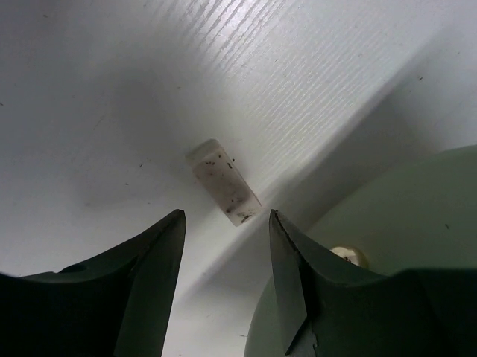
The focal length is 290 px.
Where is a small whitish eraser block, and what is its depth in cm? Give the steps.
Location: (214, 169)
Edges: (209, 193), (238, 173)
Size in the image = sqrt((238 - 209)**2 + (193 - 173)**2) = 35 px
Physical size ~ 1.9 cm
Depth = focal length * physical size / size in the image = 290 * 1.9 / 35 = 15.7 cm
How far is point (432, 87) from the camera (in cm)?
17.2
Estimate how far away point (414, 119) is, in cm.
18.2
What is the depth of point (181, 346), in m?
0.26
